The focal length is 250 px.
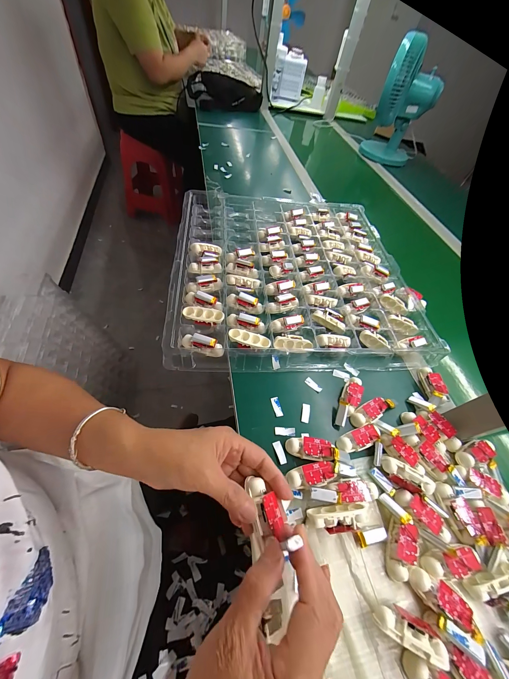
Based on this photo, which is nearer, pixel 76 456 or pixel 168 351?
pixel 76 456

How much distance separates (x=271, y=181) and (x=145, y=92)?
0.769 m

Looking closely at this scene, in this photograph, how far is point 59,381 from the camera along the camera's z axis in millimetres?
288

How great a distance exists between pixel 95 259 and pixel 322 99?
4.782 feet

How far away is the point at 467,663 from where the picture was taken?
0.218 meters

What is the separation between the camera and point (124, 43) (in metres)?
1.340

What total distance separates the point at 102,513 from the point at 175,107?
1.789 meters

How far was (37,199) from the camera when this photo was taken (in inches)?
44.88

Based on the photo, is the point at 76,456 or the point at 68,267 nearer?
the point at 76,456

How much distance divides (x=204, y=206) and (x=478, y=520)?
731mm

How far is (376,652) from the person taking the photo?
8.94 inches

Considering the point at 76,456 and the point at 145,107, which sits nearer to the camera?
the point at 76,456

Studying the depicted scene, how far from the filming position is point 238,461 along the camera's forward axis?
24.7 centimetres

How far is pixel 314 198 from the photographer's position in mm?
715

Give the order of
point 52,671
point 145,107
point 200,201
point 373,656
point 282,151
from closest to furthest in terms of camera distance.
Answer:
point 52,671 → point 373,656 → point 200,201 → point 282,151 → point 145,107

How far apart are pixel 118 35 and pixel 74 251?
122.8 centimetres

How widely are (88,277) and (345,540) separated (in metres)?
1.650

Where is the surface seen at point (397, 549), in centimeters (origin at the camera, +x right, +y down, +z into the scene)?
(15.3, 22.4, 26.4)

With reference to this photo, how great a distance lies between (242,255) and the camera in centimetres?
49.5

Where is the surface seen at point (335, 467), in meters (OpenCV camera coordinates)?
(0.096, 0.152, 0.293)

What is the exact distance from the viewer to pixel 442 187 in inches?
41.41

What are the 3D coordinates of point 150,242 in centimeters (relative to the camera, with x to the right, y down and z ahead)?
(-70.8, -66.1, 167.8)

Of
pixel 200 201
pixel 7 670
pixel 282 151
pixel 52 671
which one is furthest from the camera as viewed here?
pixel 282 151
